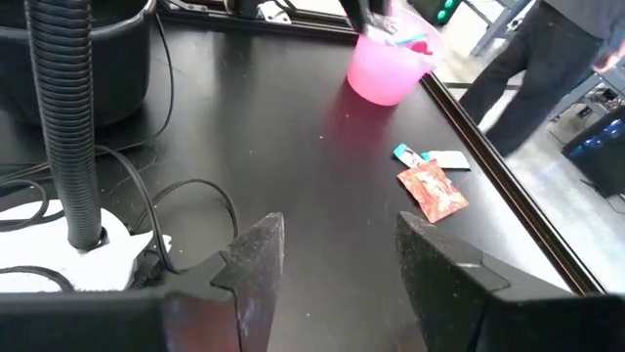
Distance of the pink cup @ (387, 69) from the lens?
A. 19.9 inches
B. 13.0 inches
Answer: A. 19.9 inches
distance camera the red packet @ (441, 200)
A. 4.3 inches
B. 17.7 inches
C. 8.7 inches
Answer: B. 17.7 inches
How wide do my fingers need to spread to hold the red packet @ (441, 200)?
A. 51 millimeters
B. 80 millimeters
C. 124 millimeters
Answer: B. 80 millimeters
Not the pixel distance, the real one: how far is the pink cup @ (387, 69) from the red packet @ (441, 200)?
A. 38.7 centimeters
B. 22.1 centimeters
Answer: B. 22.1 centimeters
